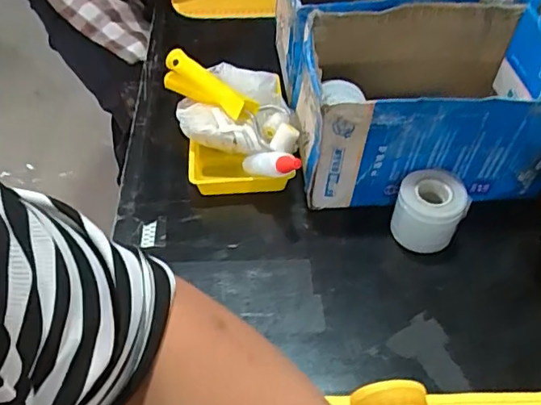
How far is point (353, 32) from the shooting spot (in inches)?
23.87

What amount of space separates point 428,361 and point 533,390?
9.1 centimetres

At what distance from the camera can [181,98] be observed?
0.682 m

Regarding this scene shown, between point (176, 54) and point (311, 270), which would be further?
point (176, 54)

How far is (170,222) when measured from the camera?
0.607m

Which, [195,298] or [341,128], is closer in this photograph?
[195,298]

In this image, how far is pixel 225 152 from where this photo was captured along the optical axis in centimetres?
63.4

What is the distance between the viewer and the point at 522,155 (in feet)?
1.842

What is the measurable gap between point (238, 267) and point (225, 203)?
91 mm

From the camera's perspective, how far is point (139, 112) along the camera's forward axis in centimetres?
73.1

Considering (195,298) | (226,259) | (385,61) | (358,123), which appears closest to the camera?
(195,298)

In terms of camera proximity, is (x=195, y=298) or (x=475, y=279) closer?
(x=195, y=298)

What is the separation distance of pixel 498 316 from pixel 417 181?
15.4 centimetres

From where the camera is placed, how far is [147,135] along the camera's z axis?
68.1cm

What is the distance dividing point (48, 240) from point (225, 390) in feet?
0.419

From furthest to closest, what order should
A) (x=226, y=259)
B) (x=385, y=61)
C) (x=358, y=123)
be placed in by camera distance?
(x=385, y=61), (x=226, y=259), (x=358, y=123)

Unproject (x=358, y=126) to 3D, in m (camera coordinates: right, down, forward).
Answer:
(0.084, -0.073, 0.515)

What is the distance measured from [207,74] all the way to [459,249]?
358 millimetres

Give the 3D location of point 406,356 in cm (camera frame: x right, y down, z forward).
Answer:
(12.6, 14.3, 49.9)

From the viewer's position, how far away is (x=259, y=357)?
317mm

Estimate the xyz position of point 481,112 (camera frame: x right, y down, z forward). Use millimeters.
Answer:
(200, -85, 509)

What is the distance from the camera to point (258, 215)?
1.982ft

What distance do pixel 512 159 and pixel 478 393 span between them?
0.244 m
